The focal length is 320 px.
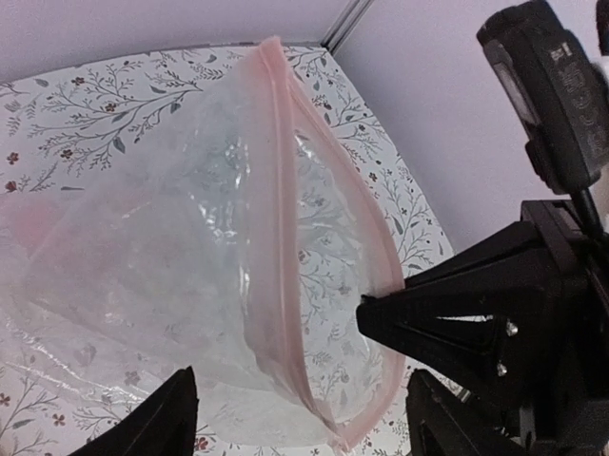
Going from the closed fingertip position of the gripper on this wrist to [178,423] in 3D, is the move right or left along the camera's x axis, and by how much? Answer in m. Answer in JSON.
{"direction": "left", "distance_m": 0.037}

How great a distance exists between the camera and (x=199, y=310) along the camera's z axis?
327mm

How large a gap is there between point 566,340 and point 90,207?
39.9 centimetres

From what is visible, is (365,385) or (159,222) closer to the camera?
(159,222)

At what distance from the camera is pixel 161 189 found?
35.7cm

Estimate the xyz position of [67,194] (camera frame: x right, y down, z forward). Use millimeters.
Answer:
(-264, -33, 299)

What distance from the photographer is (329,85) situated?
577 millimetres

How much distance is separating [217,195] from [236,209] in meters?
0.029

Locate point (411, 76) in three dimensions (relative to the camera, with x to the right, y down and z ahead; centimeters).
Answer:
(21.6, -29.0, 56.9)

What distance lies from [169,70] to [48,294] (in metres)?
0.353

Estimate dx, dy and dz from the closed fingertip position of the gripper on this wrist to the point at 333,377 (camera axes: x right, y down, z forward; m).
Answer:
(0.038, 0.134, 0.267)

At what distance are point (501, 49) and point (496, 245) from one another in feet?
0.244

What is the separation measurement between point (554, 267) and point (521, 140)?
0.496m

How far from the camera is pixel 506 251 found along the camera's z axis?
10.2 cm

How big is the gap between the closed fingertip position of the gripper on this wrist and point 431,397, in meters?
0.040

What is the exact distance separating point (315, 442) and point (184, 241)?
10.93 inches

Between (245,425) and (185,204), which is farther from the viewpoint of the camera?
(185,204)

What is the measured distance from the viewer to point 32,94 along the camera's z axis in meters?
0.311

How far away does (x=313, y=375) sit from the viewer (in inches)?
13.84

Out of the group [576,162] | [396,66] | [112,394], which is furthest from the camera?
[396,66]

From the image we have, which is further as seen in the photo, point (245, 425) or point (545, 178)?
point (245, 425)

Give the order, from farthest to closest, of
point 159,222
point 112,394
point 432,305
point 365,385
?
1. point 365,385
2. point 159,222
3. point 112,394
4. point 432,305

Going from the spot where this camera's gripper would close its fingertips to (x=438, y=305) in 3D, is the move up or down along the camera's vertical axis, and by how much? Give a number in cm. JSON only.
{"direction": "up", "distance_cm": 2.3}

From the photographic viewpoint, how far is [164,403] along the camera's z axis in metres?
0.070

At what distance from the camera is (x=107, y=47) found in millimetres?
382

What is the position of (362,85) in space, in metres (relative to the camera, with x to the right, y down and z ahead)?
(0.133, -0.304, 0.663)

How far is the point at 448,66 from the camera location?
1.651ft
